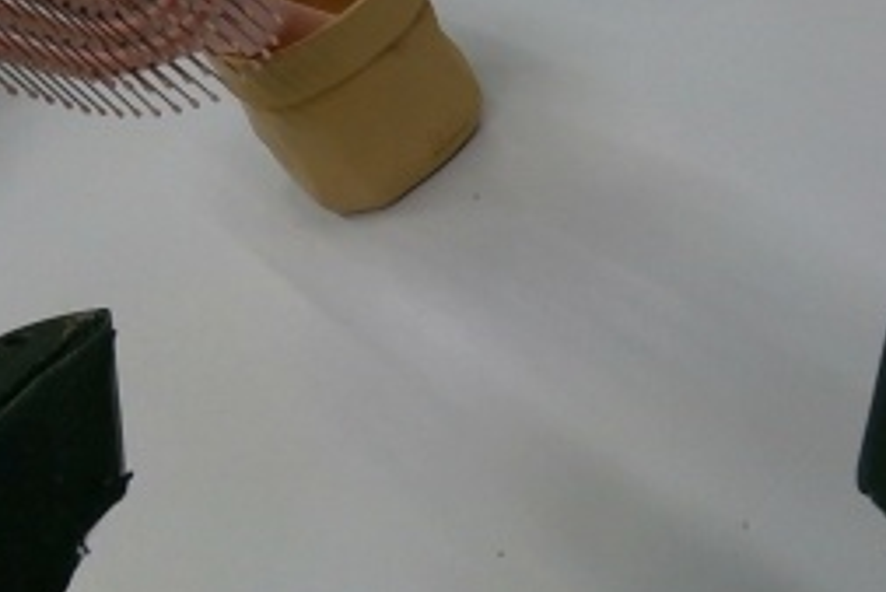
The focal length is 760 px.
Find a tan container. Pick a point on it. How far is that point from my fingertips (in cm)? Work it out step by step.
Where the fingertips would meet: at (472, 321), depth ~ 11.2 cm
Tan container: at (358, 99), depth ~ 25.1 cm
Ahead = object depth - fingertip depth = 25.1 - 11.2 = 13.9 cm
Right of the fingertips ~ -2.6 cm
Down from the fingertips ~ -6.5 cm
Total distance = sqrt(ahead**2 + right**2 + down**2) = sqrt(13.9**2 + (-2.6)**2 + (-6.5)**2) = 15.6 cm
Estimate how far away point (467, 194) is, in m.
0.280
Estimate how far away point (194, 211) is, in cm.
32.5
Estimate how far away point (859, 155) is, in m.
0.236
